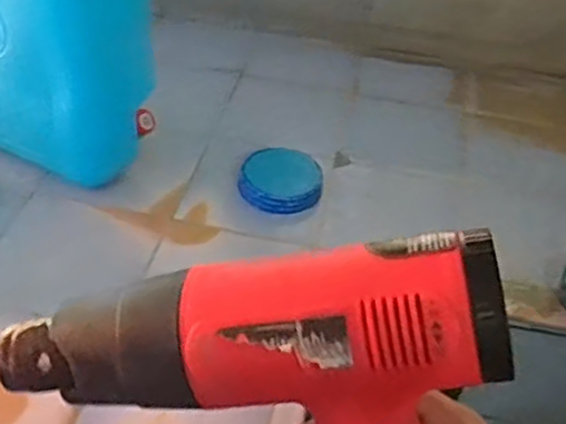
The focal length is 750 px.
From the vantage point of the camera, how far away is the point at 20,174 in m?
1.048

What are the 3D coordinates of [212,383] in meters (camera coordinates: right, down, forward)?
(-0.032, 0.078, 0.345)

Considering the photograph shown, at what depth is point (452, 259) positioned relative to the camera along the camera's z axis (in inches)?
12.83

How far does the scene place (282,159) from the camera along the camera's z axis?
1.063m

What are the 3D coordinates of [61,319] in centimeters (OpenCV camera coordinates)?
(-10.9, 5.3, 37.1)

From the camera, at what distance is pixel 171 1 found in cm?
134.2

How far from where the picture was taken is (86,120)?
3.177ft

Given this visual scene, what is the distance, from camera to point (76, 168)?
3.350ft

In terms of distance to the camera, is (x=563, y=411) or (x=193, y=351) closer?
(x=193, y=351)

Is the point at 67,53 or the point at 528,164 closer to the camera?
the point at 67,53

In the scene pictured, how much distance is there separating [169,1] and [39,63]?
1.556ft

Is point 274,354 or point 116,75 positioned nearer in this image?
point 274,354

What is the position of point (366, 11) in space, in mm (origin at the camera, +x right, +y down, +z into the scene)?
(162, -393, 1443)

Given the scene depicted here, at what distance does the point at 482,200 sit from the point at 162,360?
0.889 meters

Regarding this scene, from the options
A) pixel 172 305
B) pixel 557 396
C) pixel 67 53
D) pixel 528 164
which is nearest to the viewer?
pixel 172 305

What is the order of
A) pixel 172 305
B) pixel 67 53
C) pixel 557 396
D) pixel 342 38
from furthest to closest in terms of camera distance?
pixel 342 38 > pixel 557 396 > pixel 67 53 > pixel 172 305

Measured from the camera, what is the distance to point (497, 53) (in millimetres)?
1481

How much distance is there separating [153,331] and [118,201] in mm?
697

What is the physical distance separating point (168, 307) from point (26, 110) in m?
0.710

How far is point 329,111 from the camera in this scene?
123.6cm

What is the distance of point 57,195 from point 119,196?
0.289ft

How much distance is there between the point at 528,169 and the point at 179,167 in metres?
0.533

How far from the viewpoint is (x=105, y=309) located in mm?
366
